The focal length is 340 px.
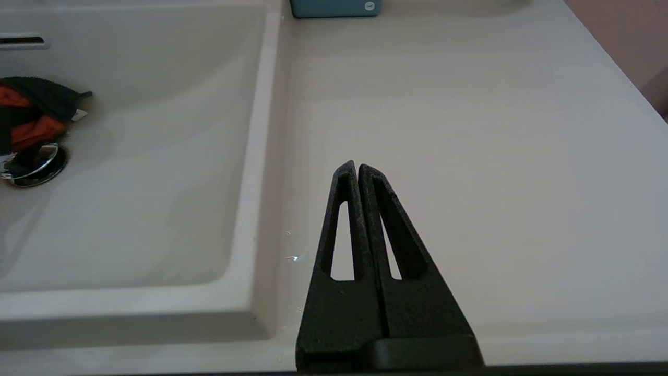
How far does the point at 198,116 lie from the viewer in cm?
39.2

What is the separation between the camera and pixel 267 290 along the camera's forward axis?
0.726 ft

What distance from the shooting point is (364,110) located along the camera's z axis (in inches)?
13.66

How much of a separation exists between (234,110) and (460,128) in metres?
0.235

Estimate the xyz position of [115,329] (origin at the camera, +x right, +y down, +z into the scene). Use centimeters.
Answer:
(-13.0, 8.3, 19.7)

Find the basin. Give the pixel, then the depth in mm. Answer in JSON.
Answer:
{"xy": [146, 157], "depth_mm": 378}

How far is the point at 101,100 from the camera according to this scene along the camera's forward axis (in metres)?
0.415

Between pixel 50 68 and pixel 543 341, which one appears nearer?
pixel 543 341

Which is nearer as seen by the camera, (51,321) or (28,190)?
(51,321)

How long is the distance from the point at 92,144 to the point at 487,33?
0.501 metres

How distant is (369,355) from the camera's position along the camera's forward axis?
6.3 centimetres

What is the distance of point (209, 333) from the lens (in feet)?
0.694

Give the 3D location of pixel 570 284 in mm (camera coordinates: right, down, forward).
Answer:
(175, 71, 248)

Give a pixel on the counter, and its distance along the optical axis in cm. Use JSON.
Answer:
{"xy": [470, 130], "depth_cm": 33.1}

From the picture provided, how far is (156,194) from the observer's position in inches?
13.56

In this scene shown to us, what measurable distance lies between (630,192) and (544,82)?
14.5 cm

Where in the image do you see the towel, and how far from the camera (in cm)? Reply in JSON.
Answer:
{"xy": [31, 130], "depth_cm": 36.5}

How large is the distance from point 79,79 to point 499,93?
48.9 cm

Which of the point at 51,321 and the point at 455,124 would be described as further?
the point at 455,124

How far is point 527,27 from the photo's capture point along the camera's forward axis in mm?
421
